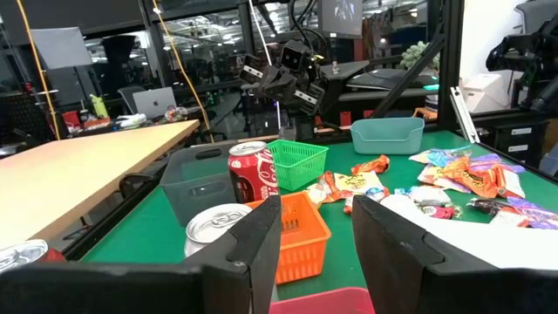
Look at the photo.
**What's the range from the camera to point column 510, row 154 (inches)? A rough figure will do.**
28 inches

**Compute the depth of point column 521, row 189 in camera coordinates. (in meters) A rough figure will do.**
0.40 meters

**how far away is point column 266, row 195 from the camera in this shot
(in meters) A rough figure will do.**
0.39 meters

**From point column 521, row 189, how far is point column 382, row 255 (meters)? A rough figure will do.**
0.45 meters

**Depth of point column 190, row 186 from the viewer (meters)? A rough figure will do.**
0.43 meters

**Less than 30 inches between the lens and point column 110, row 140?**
nope

